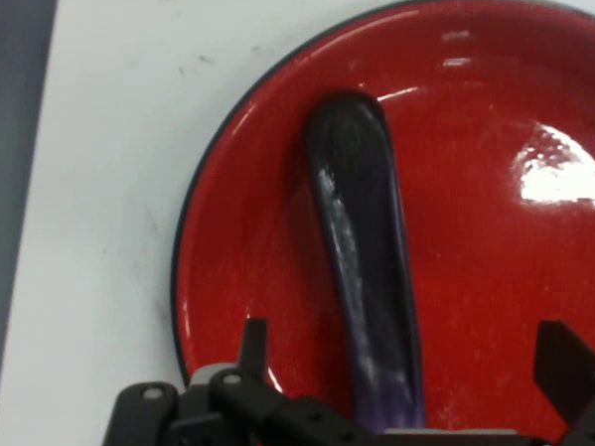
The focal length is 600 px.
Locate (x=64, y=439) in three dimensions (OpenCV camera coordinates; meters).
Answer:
(-0.104, 0.097, 0.270)

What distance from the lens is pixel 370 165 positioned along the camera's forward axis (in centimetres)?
25.3

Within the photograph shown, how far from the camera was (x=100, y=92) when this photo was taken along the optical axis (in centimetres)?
29.2

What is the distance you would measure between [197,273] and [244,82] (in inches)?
3.74

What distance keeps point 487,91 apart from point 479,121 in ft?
0.046

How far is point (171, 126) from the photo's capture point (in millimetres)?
286

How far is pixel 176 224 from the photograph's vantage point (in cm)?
27.9

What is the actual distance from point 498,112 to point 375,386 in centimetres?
13.4

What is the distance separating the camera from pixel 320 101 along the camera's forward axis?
10.50 inches

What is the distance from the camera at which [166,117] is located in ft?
0.942

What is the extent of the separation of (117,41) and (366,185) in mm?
144

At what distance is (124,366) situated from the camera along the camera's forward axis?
272 mm

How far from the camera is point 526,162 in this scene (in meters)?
0.271

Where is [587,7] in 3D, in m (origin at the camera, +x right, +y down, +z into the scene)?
(0.131, -0.098, 0.275)

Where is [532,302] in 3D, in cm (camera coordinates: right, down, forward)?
(10.2, 3.5, 26.2)

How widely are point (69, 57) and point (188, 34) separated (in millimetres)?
60

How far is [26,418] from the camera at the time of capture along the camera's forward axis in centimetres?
27.3

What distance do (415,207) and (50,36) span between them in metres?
0.197
